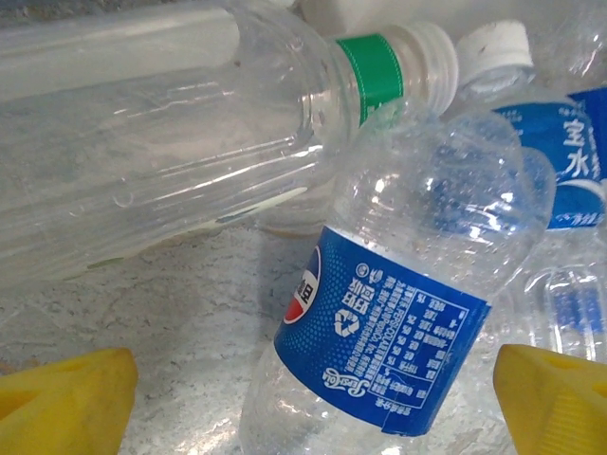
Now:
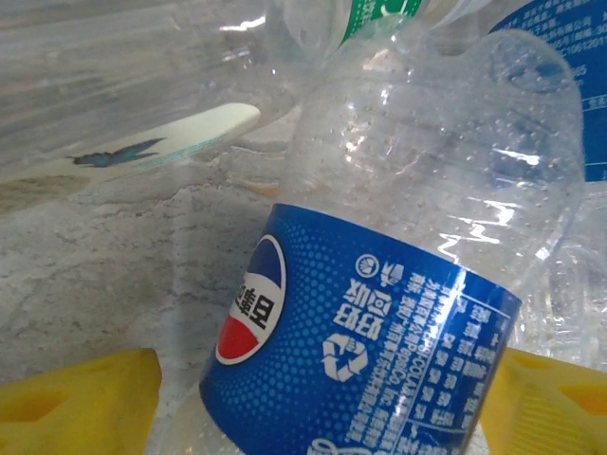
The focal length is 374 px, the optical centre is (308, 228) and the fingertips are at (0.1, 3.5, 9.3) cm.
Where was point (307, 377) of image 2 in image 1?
[326, 332]
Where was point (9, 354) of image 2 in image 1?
[100, 340]
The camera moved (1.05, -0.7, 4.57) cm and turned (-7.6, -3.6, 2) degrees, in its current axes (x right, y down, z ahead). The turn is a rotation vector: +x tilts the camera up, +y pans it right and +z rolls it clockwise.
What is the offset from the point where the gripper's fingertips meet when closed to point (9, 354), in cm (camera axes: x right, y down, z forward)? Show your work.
Same point in image 1: (100, 340)
Lens distortion: small
Corrected for the turn = (100, 340) rotated by (7.6, 3.6, -2) degrees = (138, 291)
Shift in x = 138 - 9 = 129 px
Pixels from centre = 138 - 308 = -170 px
Depth = (focal length * move right - pixels from centre * move ahead) / shift = (374 * 1.05 - (-170) * 4.57) / 129 = (392.7 - (-776.9)) / 129 = 1169.6 / 129 = 9.1 cm
Right of the camera ≈ -7.4 cm
Down from the camera ≈ 3.1 cm
From the fingertips = (right, down, depth) - fingertips = (-7.4, 3.1, 9.1) - (0.1, 3.5, 9.3) = (-7.5, -0.4, -0.2) cm
Would the fingertips close on that exact spot? no
